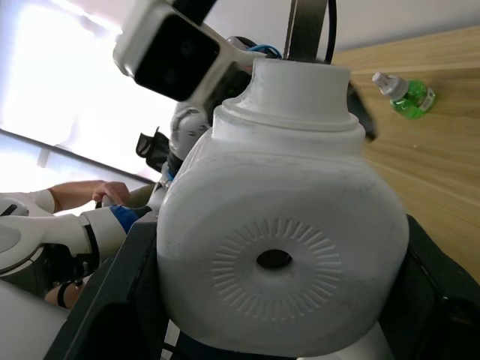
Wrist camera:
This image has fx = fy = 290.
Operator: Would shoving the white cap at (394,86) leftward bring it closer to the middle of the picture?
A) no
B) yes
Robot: B) yes
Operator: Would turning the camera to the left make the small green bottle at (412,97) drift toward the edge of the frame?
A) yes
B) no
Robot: A) yes
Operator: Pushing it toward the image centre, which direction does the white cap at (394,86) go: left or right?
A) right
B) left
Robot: B) left
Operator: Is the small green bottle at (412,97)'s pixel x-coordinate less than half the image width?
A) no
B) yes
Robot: A) no
